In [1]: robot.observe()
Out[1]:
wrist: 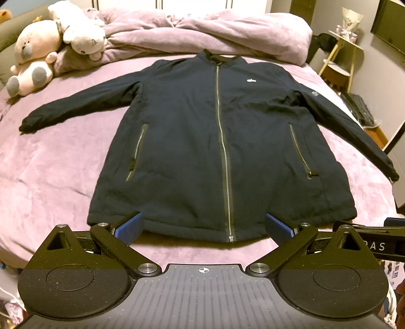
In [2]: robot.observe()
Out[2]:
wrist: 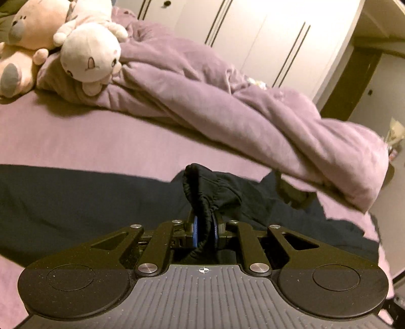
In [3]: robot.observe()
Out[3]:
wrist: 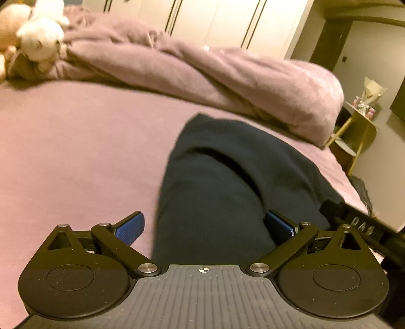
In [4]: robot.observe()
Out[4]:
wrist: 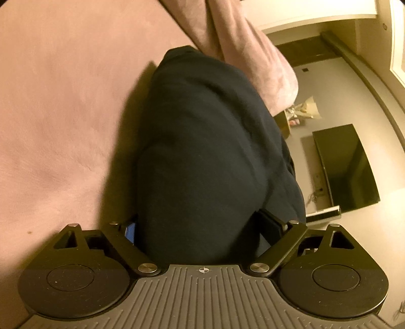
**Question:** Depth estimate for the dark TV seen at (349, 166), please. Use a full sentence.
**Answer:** Along the camera's viewing axis, the dark TV seen at (349, 166) is 1.472 m out.

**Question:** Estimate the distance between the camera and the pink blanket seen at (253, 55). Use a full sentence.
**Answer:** The pink blanket seen at (253, 55) has a depth from the camera of 0.468 m.

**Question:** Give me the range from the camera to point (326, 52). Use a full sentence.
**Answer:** Measured from the camera, point (326, 52) is 2.198 m away.

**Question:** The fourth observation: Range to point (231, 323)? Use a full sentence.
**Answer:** In camera coordinates, point (231, 323) has a depth of 0.037 m.

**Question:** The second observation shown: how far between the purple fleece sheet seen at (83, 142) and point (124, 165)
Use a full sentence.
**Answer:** The straight-line distance between the purple fleece sheet seen at (83, 142) and point (124, 165) is 0.118 m.

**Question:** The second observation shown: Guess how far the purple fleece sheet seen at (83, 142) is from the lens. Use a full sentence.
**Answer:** The range from the camera to the purple fleece sheet seen at (83, 142) is 0.347 m.

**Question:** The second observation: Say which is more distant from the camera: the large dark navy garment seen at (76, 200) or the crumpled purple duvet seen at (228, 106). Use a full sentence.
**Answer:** Depth comparison of the large dark navy garment seen at (76, 200) and the crumpled purple duvet seen at (228, 106): the farther is the crumpled purple duvet.

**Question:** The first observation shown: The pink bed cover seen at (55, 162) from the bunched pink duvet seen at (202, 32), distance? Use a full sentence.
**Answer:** Going straight from the pink bed cover seen at (55, 162) to the bunched pink duvet seen at (202, 32) covers 0.800 m.

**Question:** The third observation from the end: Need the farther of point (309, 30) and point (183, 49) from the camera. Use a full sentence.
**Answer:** In terms of distance to the camera, between point (309, 30) and point (183, 49) the larger belongs to point (309, 30).

